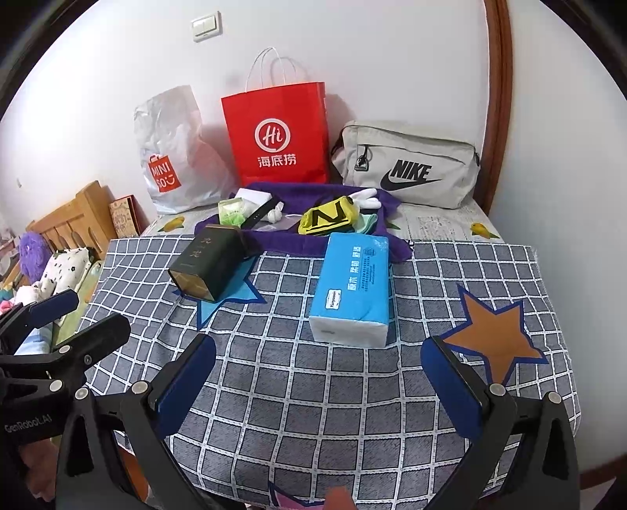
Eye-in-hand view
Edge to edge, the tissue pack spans 0.086 m.
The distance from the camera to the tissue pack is 0.273 m.
